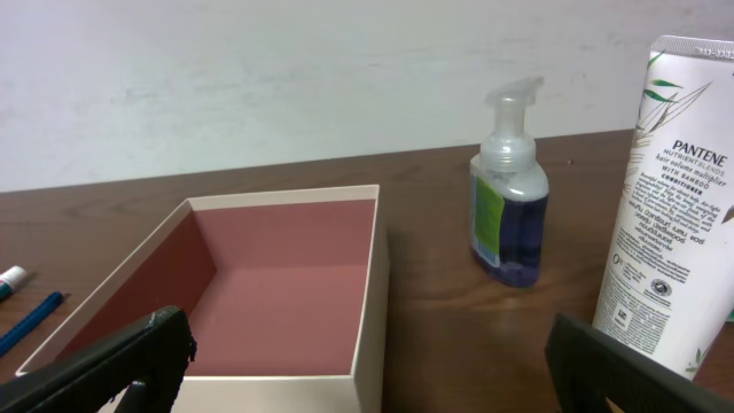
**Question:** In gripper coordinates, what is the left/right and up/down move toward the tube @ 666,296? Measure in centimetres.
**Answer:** 14.7 to the right / 4.4 down

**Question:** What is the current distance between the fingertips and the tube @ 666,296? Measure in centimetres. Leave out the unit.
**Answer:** 17.1

